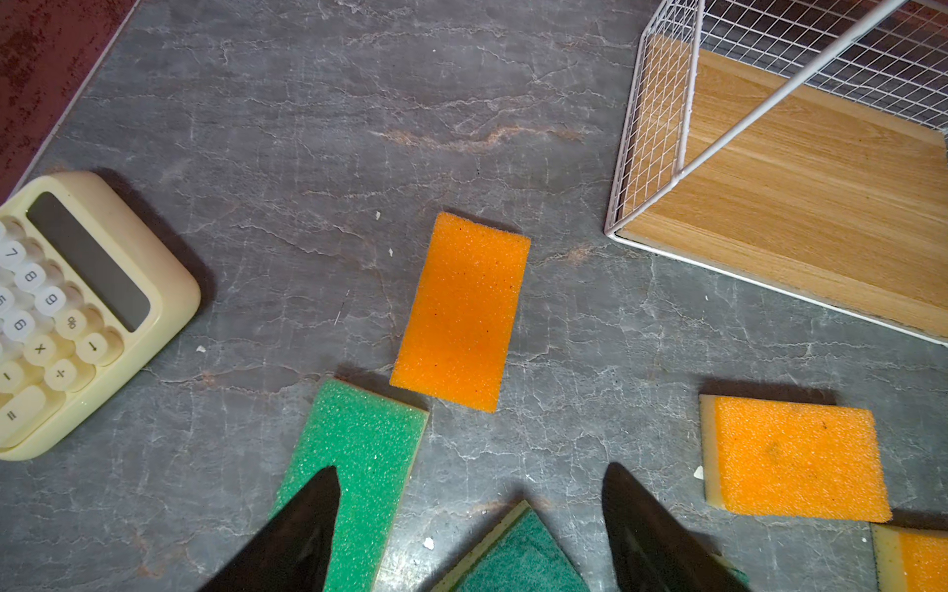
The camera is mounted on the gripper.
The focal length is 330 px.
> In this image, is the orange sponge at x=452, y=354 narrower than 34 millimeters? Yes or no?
No.
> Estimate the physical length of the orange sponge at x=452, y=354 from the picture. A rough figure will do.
113 millimeters.
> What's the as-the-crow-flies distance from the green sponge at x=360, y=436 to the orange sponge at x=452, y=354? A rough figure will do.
72 millimeters.
